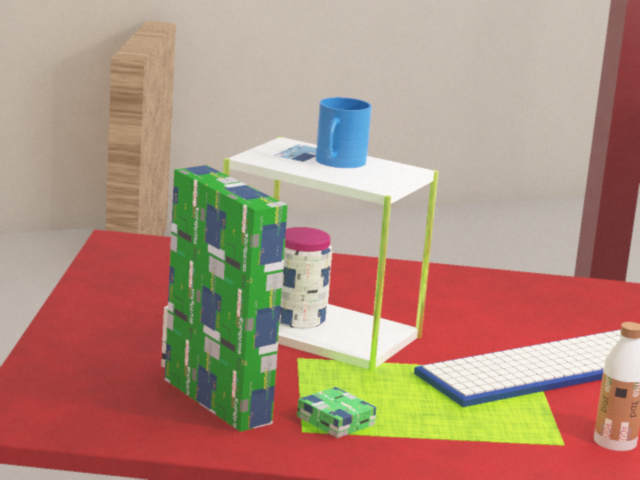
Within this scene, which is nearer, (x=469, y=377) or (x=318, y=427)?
(x=318, y=427)

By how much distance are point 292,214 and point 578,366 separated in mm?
2803

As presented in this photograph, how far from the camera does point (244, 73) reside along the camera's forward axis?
5064mm

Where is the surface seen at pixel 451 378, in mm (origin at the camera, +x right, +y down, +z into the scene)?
(199, 210, 2473)

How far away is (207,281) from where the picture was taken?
90.42 inches

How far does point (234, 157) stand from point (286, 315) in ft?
0.88

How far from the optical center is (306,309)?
8.540 ft

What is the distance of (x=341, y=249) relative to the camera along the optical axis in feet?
16.44

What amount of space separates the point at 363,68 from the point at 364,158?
2.70m

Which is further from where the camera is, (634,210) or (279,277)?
(634,210)

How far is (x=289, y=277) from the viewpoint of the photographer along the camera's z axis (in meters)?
2.59

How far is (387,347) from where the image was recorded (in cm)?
257.2

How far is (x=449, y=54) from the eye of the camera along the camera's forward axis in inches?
210.08

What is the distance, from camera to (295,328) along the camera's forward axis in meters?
2.62

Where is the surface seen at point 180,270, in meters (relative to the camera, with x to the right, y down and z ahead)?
(-0.201, 0.044, 2.351)

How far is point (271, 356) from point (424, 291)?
1.419ft

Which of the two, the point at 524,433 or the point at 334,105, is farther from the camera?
the point at 334,105
